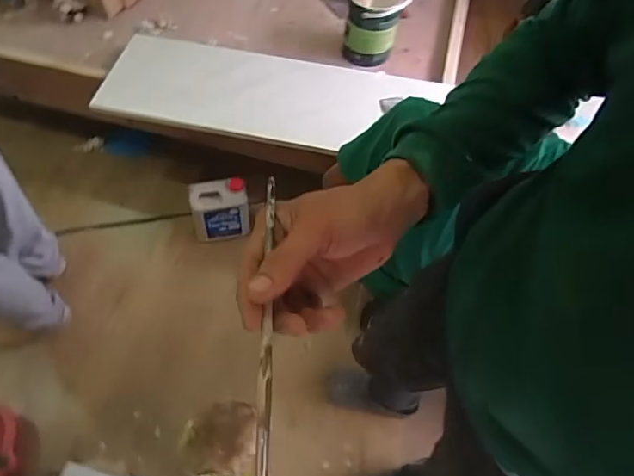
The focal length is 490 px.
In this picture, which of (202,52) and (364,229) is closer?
(364,229)

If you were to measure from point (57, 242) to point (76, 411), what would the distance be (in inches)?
20.35

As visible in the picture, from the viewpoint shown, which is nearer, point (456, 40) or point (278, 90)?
point (278, 90)

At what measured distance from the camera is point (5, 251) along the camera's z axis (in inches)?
47.33

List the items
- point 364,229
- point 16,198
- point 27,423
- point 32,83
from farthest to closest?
point 32,83 > point 27,423 > point 16,198 > point 364,229

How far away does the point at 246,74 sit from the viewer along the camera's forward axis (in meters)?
1.438

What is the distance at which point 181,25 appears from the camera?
167.1 centimetres

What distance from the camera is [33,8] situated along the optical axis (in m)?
1.597

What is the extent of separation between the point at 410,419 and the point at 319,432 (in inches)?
9.64

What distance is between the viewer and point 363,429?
1344 mm

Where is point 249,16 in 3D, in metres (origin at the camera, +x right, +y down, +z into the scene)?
(-0.251, -0.807, 1.730)

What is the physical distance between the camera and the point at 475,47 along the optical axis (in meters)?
2.317

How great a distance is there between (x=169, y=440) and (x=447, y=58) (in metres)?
1.451

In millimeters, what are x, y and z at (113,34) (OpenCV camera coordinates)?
(-724, -723, 1652)

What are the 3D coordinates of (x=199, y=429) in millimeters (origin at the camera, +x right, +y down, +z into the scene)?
(-269, 430, 1101)

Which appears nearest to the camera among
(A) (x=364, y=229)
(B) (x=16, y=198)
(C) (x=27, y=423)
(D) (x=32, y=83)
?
(A) (x=364, y=229)

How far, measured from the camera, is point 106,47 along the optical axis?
1642 mm

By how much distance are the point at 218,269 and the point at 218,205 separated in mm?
306

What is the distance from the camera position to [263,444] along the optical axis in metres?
0.281

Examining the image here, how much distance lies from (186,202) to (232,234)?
28.4 cm

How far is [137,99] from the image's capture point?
1.296m

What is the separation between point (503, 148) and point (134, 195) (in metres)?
1.539

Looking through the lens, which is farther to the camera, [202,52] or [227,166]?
[227,166]
